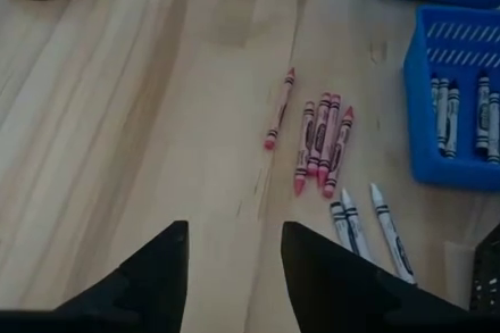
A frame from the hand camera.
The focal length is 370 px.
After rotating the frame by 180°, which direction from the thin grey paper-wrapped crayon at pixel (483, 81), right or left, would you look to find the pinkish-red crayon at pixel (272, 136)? right
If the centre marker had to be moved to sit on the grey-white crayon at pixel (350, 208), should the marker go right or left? right
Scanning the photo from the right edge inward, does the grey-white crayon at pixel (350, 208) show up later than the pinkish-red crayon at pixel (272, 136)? no
